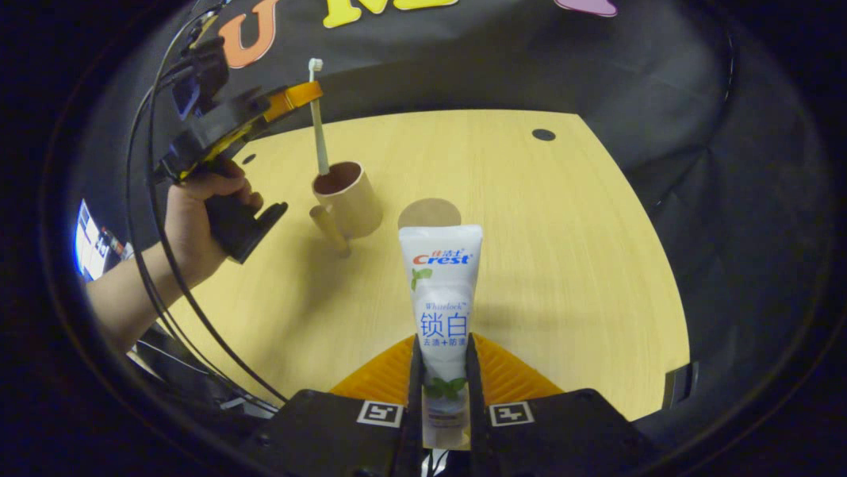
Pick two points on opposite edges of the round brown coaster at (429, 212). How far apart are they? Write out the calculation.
Real size ~ 8.9 cm
Opposite edges: (400, 214), (459, 211)
Size in the image = sqrt((459 - 400)**2 + (214 - 211)**2) = 59 px
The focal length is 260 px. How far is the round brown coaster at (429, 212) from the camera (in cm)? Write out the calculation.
Distance = focal length * real size / size in the image = 260 * 8.9 / 59 = 39.2 cm
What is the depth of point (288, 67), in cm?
46.1
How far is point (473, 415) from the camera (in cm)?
6.6
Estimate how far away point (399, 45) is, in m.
0.47
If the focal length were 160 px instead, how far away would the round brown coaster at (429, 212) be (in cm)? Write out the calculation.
Distance = focal length * real size / size in the image = 160 * 8.9 / 59 = 24.1 cm
